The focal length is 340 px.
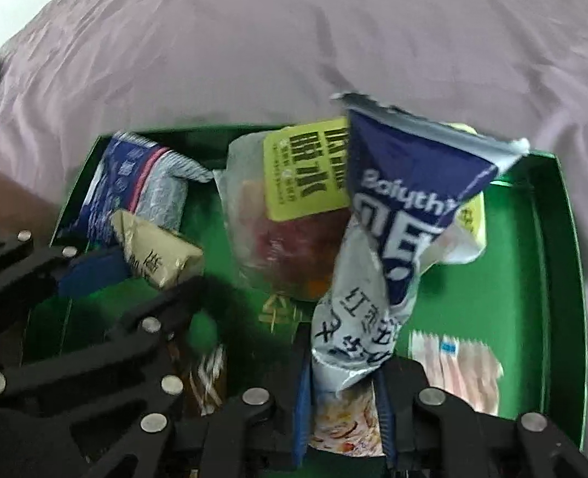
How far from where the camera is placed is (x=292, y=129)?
123 mm

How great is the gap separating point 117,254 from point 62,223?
8.2 centimetres

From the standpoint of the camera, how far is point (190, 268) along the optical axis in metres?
0.142

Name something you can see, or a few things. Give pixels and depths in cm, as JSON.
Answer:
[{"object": "blue biscuit packet", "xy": [132, 185], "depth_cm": 16.6}, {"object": "tan snack packet", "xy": [159, 257], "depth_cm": 13.8}, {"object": "purple sheet", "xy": [405, 15], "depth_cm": 23.5}, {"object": "yellow label", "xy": [291, 207], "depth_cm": 11.3}, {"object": "green box", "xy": [559, 261], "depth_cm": 13.1}]

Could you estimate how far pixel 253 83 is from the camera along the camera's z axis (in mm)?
221

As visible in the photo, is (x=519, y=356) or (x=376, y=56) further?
(x=376, y=56)

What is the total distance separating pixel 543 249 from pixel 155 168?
216 millimetres

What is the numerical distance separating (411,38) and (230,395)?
0.269 m

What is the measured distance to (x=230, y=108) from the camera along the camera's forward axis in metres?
0.214

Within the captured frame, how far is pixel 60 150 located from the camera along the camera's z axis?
0.780ft

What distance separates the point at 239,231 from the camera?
0.431ft

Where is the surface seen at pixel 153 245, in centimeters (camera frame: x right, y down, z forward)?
(-6.3, 0.3, 14.0)

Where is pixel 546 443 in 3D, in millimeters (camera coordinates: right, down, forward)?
(52, 44, 47)

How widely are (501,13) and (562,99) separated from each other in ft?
0.471

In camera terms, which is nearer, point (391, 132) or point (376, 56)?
point (391, 132)

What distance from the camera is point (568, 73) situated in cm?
17.4

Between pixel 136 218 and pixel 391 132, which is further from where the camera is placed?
pixel 136 218

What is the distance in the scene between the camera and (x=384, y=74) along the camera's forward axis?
20.3cm
